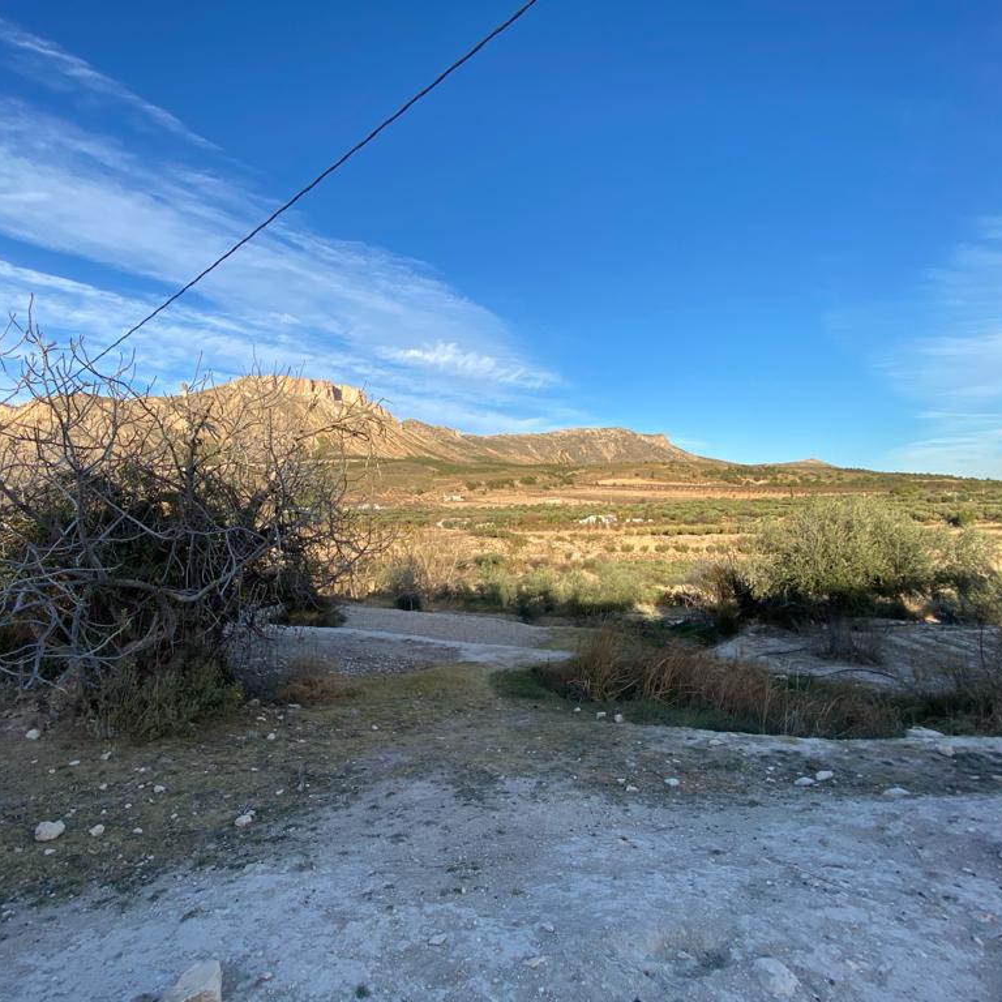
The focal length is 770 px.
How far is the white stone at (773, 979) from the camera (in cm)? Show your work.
Endpoints: (756, 959), (794, 997)
Actual size ≈ 19.7 cm
Size in the image = √((794 − 756)² + (997 − 959)²) = 54 px
Depth = focal length × actual size ÷ size in the image = 770 × 19.7 ÷ 54 = 280.9 cm
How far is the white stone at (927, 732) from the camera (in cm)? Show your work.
Endpoints: (906, 730), (944, 734)
Actual size ≈ 32.4 cm
Size in the image = √((944 − 906)² + (734 − 730)²) = 38 px
Depth = focal length × actual size ÷ size in the image = 770 × 32.4 ÷ 38 = 656.5 cm
